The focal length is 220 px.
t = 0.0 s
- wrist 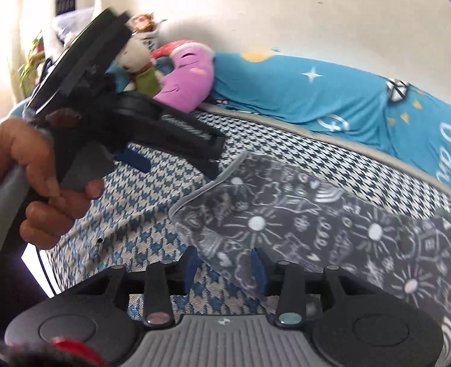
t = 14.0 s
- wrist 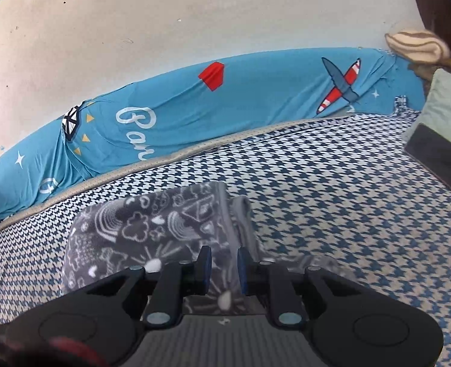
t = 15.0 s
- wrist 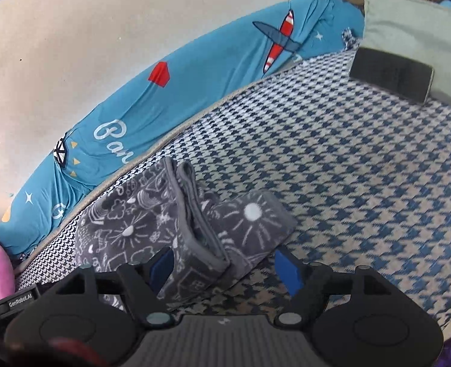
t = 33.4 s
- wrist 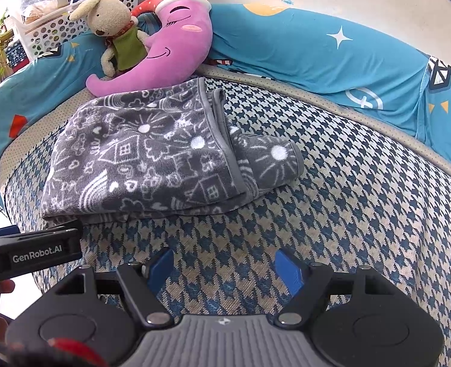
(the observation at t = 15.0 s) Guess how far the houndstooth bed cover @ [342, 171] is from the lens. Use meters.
0.249 m.
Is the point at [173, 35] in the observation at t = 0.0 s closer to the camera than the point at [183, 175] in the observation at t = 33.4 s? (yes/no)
No.
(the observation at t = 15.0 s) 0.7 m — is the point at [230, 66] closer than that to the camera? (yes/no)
Yes.
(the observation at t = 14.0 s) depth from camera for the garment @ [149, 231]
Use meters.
0.225 m.
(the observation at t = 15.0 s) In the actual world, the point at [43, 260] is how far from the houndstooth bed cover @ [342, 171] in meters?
0.754 m.
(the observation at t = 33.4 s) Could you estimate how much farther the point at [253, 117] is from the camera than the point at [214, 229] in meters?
0.122 m.
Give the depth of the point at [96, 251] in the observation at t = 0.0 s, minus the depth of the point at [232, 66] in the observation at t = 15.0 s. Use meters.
-0.259 m.
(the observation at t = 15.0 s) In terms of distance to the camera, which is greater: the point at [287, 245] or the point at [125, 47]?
The point at [125, 47].
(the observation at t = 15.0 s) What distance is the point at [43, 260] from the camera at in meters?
0.470 m.
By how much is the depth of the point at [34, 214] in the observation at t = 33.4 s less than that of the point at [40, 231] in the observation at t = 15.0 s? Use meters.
0.293 m.
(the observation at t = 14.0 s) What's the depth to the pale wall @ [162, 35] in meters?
0.431 m.
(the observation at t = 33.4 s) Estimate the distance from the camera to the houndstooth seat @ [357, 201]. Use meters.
0.241 m.
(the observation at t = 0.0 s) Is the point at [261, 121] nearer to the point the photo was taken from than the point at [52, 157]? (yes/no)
No.
